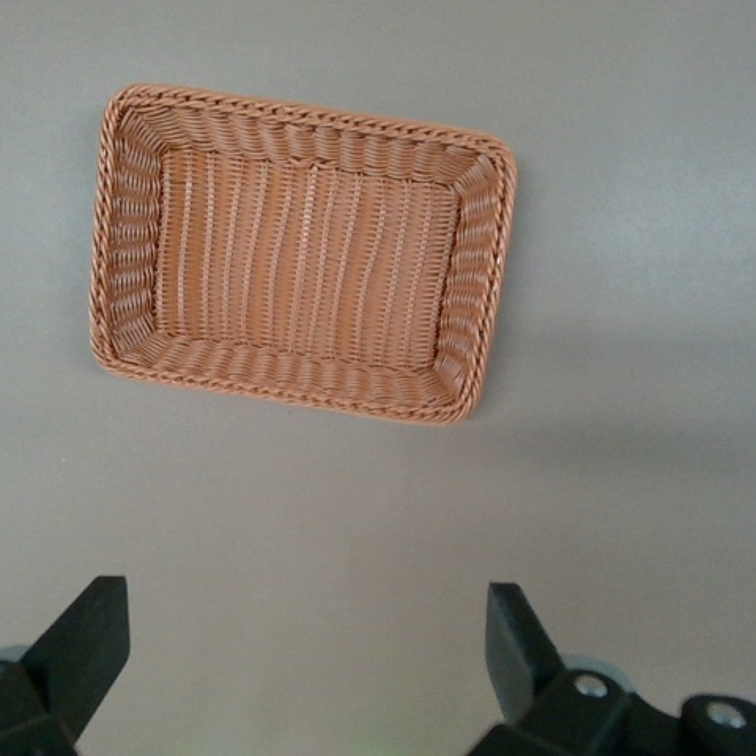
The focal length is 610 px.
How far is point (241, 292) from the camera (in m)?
0.573
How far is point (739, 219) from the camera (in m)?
0.553
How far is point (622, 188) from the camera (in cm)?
55.1
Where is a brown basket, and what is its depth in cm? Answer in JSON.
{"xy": [295, 252], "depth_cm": 56.4}
